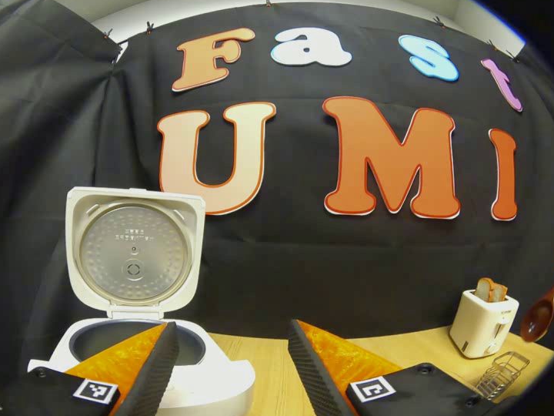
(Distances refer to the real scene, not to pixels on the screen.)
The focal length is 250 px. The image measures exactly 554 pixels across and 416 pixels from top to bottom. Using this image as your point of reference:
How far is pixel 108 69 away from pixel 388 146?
1079 millimetres

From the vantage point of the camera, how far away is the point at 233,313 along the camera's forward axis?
59.2 centimetres

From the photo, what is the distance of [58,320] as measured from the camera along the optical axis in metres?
0.409

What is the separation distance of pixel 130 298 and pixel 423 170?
26.52 inches

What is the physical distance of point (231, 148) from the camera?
57.2 centimetres

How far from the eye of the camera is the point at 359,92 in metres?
0.519

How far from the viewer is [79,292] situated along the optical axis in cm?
30.0

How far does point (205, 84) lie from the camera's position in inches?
24.07

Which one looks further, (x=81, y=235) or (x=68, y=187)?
(x=68, y=187)

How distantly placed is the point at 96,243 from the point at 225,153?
1.228 ft

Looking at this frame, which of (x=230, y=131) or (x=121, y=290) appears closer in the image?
(x=121, y=290)

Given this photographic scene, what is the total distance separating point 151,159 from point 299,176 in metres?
0.435

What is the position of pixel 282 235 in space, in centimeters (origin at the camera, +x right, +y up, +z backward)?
(1.4, -6.9, -54.8)

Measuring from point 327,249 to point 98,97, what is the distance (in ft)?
3.178

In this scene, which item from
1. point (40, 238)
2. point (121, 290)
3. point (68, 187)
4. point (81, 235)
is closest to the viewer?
point (81, 235)

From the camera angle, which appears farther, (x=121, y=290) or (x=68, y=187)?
(x=68, y=187)

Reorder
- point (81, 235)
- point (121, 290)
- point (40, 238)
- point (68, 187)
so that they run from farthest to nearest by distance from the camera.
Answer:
1. point (68, 187)
2. point (40, 238)
3. point (121, 290)
4. point (81, 235)

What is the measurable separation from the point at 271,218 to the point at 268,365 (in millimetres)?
412

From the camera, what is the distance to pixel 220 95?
595 mm

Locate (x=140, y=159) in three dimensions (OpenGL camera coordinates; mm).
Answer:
(-414, 176, -662)

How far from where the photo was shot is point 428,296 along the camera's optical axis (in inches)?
19.97

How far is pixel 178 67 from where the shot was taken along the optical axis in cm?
64.4

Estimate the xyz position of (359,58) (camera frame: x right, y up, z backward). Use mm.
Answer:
(252, 462, -534)
